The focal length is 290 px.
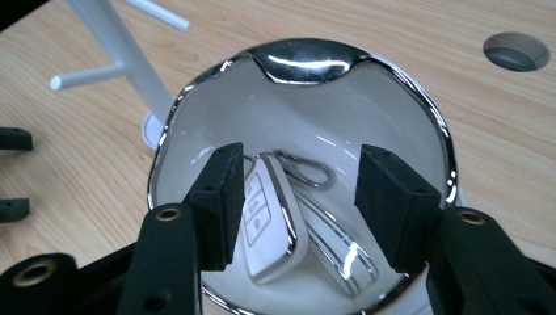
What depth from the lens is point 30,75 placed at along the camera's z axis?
12.94 inches

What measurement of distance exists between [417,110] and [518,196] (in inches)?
5.29

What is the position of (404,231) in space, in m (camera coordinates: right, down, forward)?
(0.033, 0.020, 0.075)

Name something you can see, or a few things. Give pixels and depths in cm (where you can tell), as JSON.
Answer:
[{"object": "metal ring", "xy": [304, 166]}, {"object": "white car key fob", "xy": [272, 217], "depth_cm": 15.2}]

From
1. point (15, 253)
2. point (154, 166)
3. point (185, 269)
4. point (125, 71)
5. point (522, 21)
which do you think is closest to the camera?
point (185, 269)

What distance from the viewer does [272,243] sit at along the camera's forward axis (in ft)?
0.472

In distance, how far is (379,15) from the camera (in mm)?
294

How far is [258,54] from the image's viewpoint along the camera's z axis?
11.9cm

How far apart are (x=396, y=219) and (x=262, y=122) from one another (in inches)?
4.19

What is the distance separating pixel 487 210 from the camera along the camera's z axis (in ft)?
0.615

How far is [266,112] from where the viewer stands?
0.165 metres

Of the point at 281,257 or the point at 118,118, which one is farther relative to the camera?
the point at 118,118

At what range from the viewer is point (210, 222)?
0.244 ft

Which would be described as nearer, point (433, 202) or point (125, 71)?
point (433, 202)

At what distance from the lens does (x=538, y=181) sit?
192 millimetres

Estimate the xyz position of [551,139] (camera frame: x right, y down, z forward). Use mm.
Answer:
(198, -13, 204)

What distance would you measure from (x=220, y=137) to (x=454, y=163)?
0.117 m

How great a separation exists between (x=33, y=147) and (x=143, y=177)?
13.1 centimetres
